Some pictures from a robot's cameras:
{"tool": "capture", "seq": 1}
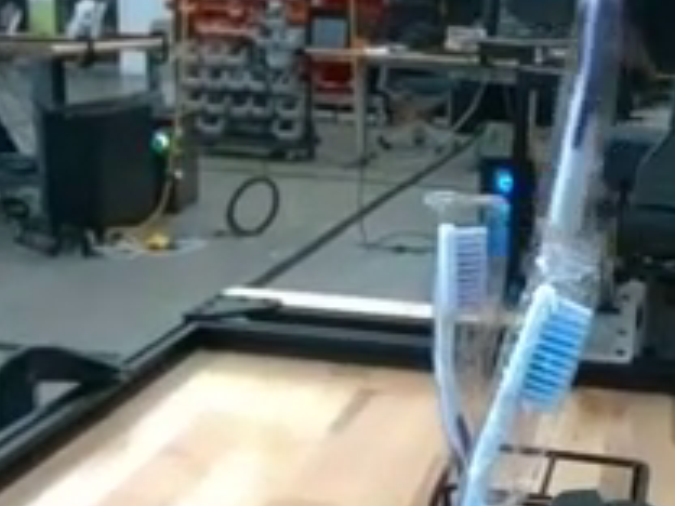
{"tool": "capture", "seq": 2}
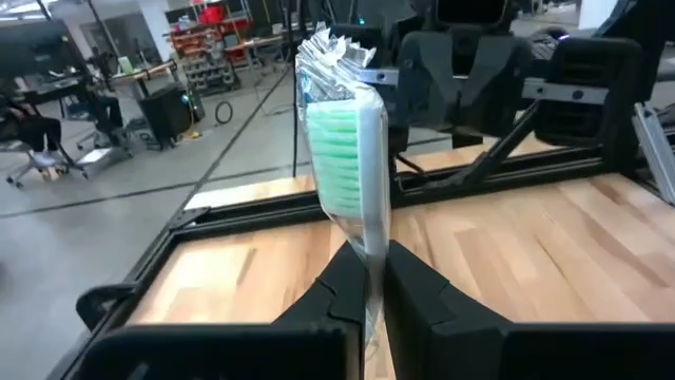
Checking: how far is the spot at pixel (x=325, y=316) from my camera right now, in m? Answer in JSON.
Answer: {"estimate_m": 0.060}
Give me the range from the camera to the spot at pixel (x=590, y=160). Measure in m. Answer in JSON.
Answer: {"estimate_m": 0.572}
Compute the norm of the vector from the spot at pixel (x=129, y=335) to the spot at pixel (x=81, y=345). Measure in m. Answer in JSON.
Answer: {"estimate_m": 0.517}
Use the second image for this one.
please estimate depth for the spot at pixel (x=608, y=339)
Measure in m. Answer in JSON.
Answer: {"estimate_m": 0.035}
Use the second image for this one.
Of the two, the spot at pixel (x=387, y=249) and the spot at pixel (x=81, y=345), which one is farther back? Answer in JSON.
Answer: {"estimate": "spot at pixel (x=81, y=345)"}
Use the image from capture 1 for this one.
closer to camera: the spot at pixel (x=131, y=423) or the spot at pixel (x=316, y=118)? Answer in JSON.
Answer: {"estimate": "spot at pixel (x=131, y=423)"}
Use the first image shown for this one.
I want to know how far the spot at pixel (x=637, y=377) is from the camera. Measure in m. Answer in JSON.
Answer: {"estimate_m": 0.720}
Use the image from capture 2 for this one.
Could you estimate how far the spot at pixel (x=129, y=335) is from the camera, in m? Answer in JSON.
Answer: {"estimate_m": 0.035}
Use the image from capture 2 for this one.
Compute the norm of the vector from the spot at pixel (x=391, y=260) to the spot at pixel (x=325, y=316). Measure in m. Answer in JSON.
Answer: {"estimate_m": 0.032}
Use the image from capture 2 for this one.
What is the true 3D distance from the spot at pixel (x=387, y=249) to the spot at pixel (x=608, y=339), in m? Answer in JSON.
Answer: {"estimate_m": 0.060}
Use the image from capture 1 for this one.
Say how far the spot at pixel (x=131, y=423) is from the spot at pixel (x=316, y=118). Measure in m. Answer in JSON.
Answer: {"estimate_m": 3.798}
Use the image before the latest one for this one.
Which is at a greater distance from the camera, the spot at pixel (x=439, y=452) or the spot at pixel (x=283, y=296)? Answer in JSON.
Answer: {"estimate": "spot at pixel (x=283, y=296)"}
